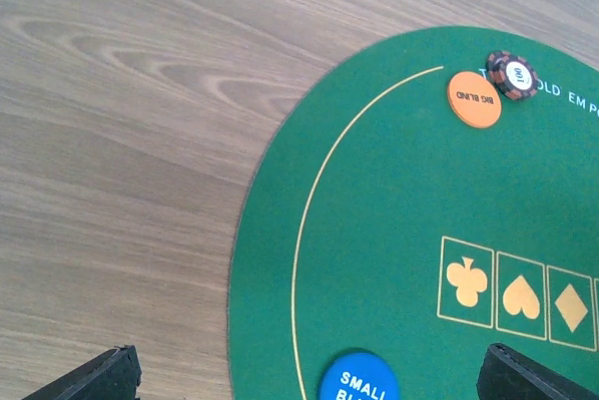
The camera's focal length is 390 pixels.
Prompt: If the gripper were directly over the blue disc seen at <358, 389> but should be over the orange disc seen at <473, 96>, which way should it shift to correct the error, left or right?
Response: Right.

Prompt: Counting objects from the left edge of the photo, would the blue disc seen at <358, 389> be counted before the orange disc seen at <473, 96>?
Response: Yes.

